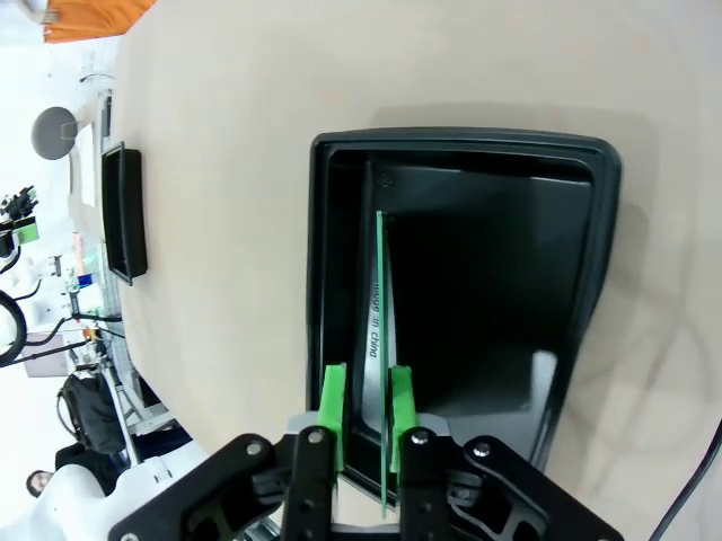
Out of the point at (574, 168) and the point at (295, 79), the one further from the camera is the point at (295, 79).
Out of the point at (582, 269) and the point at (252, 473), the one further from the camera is the point at (582, 269).
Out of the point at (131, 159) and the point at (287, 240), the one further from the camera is the point at (131, 159).
